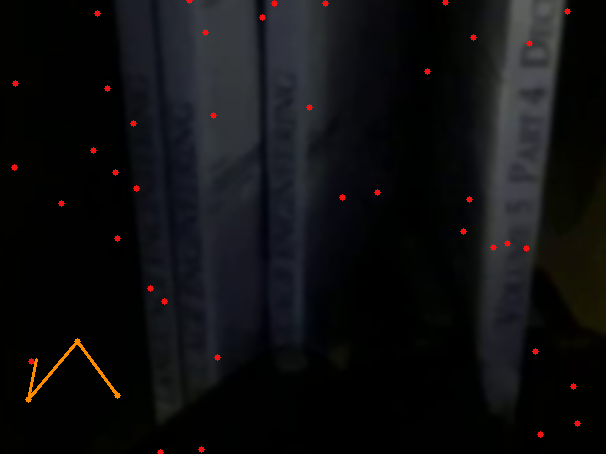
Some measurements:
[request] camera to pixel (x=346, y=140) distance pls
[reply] 12.4 centimeters
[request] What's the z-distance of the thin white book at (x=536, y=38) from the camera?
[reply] 10.0 centimeters
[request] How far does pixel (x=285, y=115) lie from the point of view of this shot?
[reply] 11.1 centimeters
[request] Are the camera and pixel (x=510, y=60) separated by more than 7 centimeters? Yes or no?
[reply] yes
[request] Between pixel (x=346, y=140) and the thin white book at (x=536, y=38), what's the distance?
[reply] 3.2 centimeters
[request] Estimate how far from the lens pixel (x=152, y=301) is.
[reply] 12.1 centimeters
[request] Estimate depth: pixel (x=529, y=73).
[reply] 10.3 centimeters
